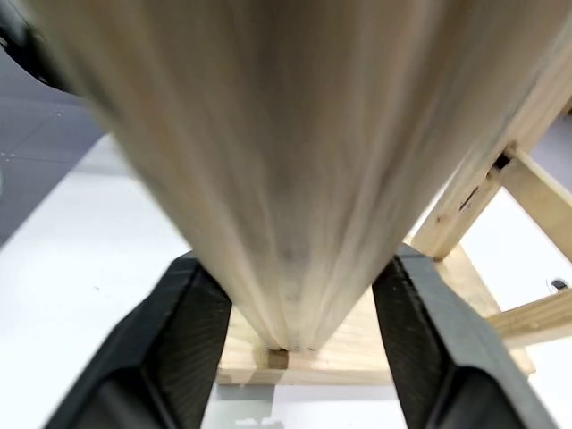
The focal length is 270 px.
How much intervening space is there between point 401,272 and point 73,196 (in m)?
0.321

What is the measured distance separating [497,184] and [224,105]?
23.5 cm

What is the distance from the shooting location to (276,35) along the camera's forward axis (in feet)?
0.101

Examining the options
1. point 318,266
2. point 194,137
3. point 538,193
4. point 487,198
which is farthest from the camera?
point 487,198

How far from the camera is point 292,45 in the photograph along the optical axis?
3.2 cm

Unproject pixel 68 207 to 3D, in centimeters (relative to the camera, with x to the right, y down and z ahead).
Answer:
(-21.6, -1.9, 25.8)

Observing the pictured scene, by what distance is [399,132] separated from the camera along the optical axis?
4.2 cm

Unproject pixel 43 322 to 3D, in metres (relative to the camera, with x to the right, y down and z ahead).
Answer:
(-0.174, 0.065, 0.186)

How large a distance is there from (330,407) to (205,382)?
14.8 cm

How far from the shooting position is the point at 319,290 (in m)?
0.072

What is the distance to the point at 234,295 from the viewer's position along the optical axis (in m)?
0.078

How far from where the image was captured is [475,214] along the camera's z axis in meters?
0.231

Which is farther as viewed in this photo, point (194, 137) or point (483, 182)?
point (483, 182)

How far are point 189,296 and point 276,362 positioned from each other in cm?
12.3

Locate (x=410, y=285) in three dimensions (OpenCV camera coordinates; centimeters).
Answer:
(2.7, 1.3, 6.3)

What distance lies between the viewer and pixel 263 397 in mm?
181

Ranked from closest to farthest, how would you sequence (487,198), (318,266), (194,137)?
(194,137), (318,266), (487,198)

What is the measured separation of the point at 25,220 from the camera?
0.271 metres

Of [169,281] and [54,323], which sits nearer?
[169,281]

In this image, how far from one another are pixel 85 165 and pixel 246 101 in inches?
13.93

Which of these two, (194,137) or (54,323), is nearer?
(194,137)

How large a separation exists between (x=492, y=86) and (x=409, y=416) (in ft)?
0.231

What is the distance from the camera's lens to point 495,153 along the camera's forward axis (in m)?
0.193
